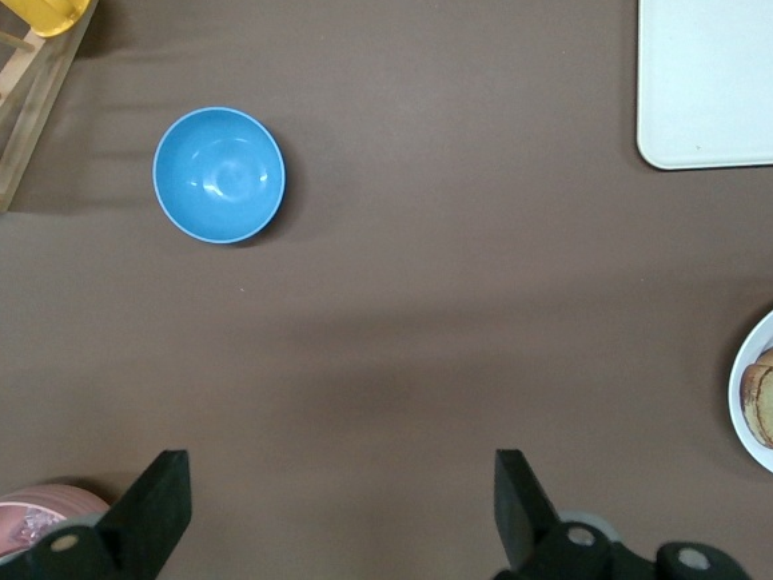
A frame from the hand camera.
Measured side to side, is the blue bowl larger than 92 millimetres? Answer yes or no.
yes
At what distance from the camera does the bread slice at [770, 413] appear?
533 millimetres
How far off is the blue bowl from whoever took this picture?
552 millimetres
